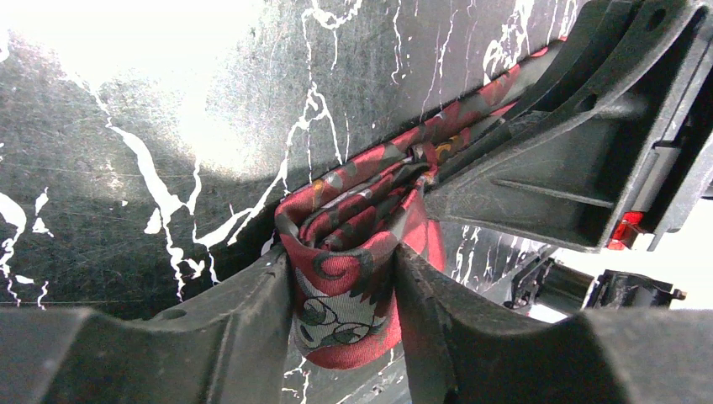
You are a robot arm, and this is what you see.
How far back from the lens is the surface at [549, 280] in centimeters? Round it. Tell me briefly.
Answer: About 47 centimetres.
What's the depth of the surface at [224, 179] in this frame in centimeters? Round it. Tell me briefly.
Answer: Around 12 centimetres.
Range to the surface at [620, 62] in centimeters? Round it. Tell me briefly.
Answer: About 13 centimetres.
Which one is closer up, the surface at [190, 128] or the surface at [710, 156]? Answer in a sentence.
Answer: The surface at [190, 128] sits closer.
